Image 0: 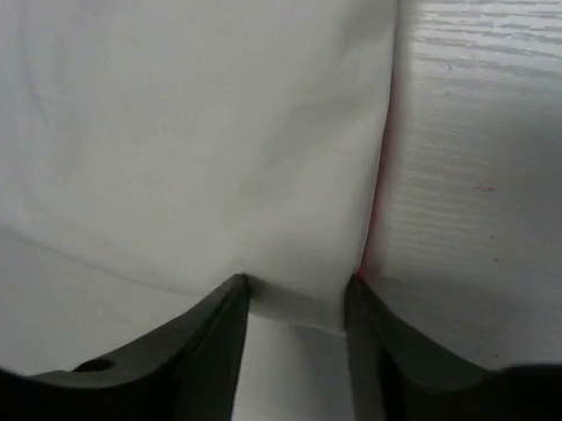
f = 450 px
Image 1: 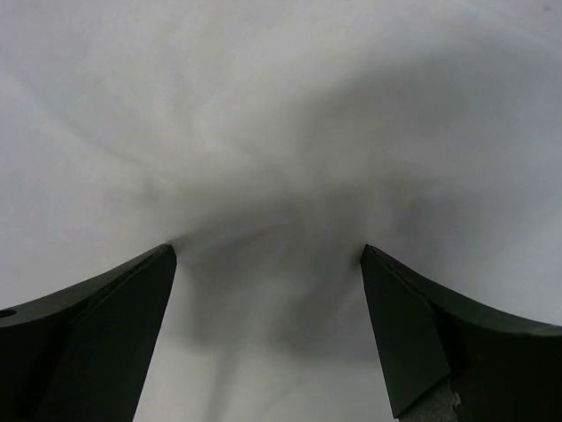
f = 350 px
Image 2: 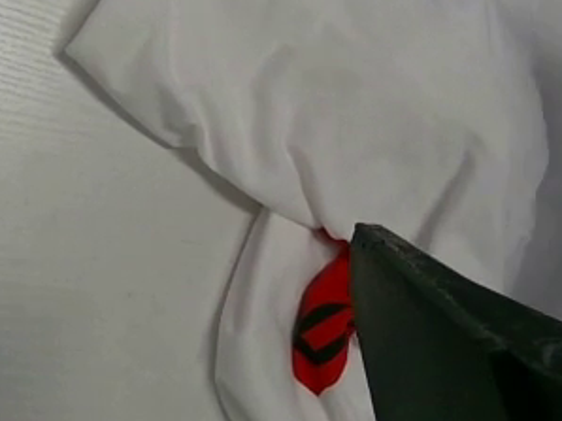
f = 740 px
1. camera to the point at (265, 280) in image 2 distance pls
34.2 centimetres
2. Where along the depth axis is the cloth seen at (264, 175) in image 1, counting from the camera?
14.1 centimetres
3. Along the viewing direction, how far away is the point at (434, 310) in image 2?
10.5 centimetres
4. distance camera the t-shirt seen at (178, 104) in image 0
16.7 centimetres
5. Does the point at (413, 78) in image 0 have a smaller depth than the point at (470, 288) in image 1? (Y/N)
Y
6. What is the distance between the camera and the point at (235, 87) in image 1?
12.9 centimetres
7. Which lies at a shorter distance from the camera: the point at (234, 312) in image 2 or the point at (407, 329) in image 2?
The point at (407, 329) in image 2
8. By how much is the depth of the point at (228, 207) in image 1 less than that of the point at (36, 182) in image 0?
6.6 centimetres
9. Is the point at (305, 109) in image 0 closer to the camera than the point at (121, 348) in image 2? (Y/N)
Y
